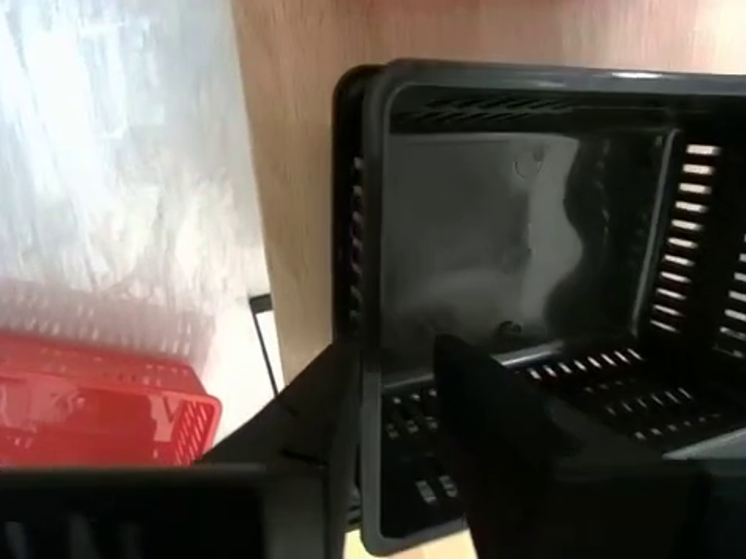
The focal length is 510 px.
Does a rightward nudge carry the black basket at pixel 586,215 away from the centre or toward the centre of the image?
Away from the centre.
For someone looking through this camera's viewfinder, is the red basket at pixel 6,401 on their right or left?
Left.
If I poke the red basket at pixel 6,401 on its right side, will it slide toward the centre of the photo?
No.
